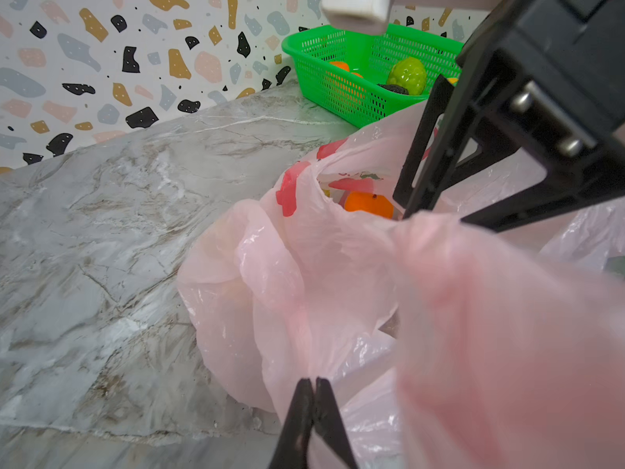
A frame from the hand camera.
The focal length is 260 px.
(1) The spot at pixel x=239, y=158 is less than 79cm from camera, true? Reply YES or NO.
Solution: YES.
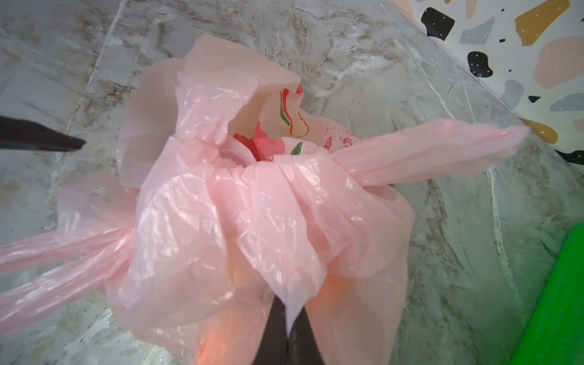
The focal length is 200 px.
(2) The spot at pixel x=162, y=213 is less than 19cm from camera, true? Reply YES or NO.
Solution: YES.
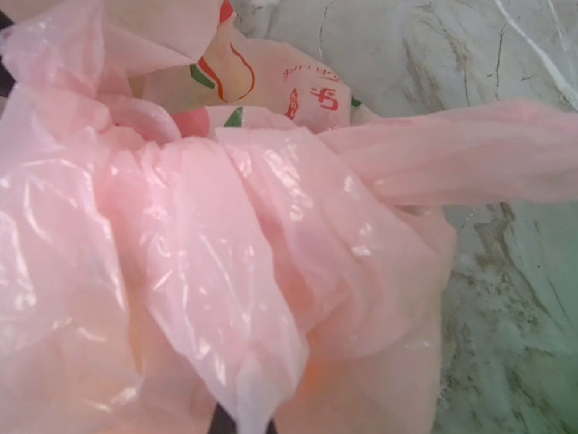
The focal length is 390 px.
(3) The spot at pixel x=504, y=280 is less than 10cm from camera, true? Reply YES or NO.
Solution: NO.
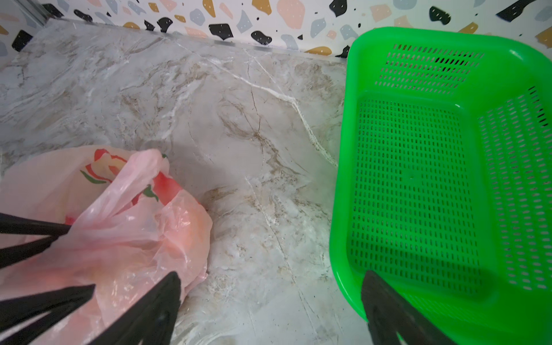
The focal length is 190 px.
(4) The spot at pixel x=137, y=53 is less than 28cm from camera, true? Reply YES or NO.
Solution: NO.
